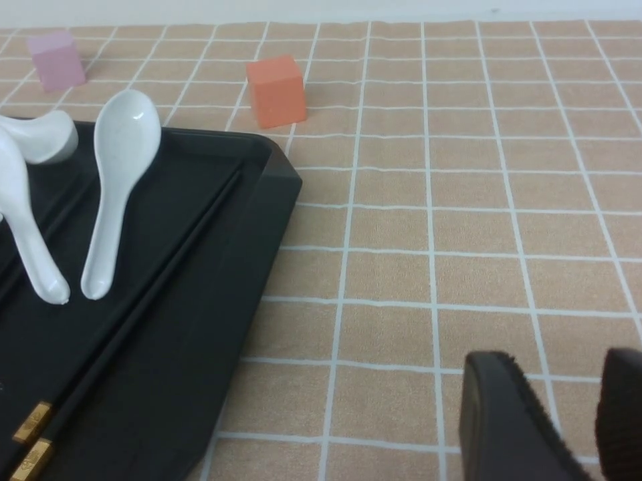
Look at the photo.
> So how much further back is the spot at pixel (x=78, y=155) than the spot at pixel (x=420, y=321), then (mm)?
123
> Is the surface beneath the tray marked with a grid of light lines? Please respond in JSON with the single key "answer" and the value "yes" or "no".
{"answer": "yes"}
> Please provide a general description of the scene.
A black tray holding white spoons and dark sticks, two of which have gold-coloured ends, rests on a beige surface with a pale grid pattern. An orange block and a pinkish-purple block lie beyond the tray. Dark gripper fingers are visible at the lower right.
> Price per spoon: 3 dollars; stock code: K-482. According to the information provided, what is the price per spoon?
The price per spoon is 3 dollars.
> The tray at pixel (x=246, y=201) to the spot at pixel (x=307, y=296), how far (mm)?
92
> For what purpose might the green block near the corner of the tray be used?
The block near the corner of the tray is orange rather than green.
